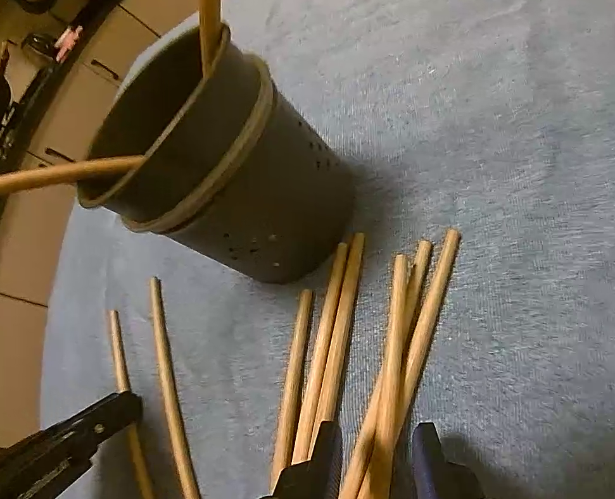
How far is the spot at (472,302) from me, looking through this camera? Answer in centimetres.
Roughly 13.5 centimetres.
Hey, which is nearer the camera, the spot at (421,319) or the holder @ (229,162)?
The nearer one is the holder @ (229,162).
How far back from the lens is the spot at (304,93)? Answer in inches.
About 9.4 inches from the camera.
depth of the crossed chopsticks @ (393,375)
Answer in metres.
About 0.134 metres from the camera.
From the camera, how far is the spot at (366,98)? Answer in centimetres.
The camera is 20.7 centimetres from the spot at (366,98).
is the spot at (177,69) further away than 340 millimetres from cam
no
